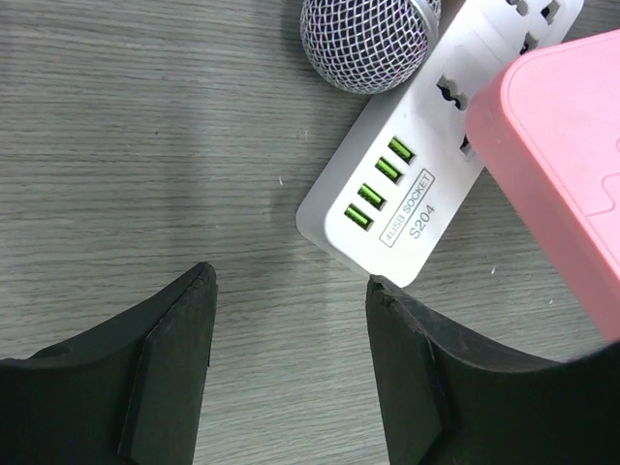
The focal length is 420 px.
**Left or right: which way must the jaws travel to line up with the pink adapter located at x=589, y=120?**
right

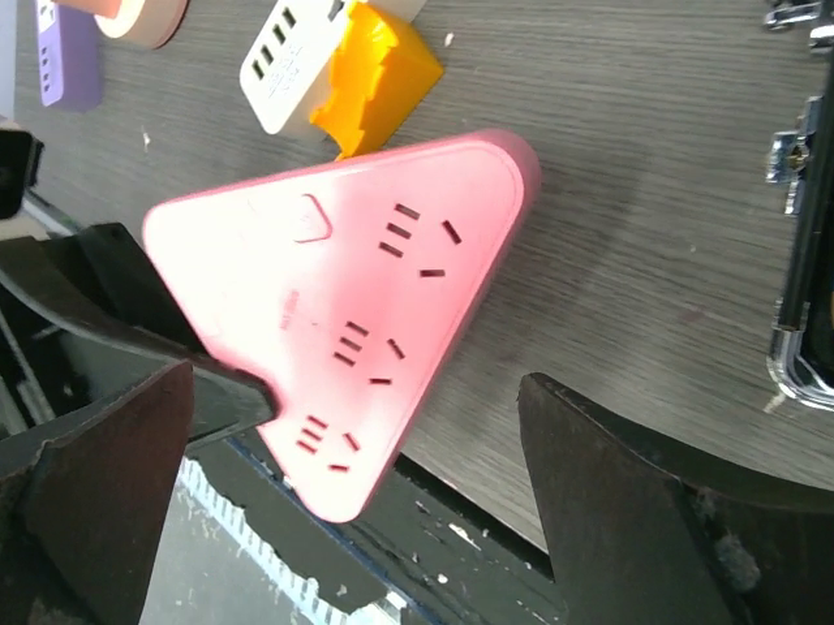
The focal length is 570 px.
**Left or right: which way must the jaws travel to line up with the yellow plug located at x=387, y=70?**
right

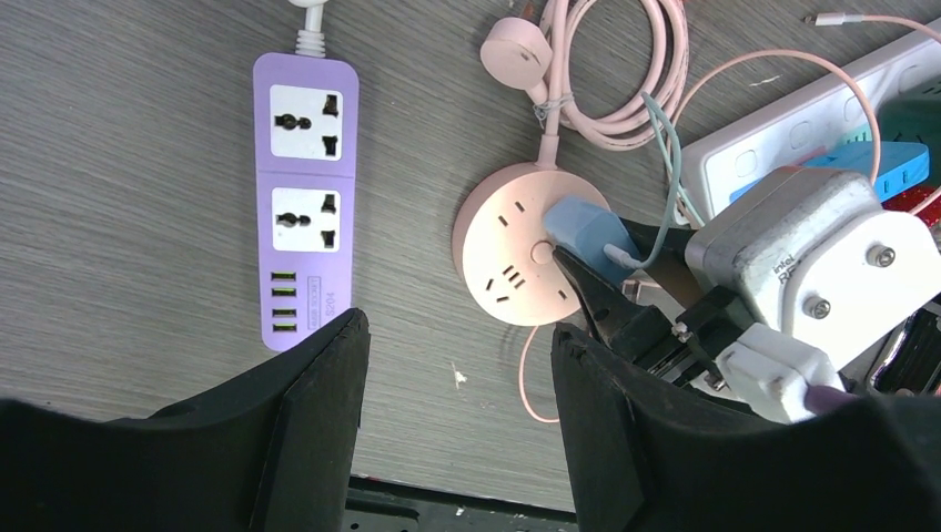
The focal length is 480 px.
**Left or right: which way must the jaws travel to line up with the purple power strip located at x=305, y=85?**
left

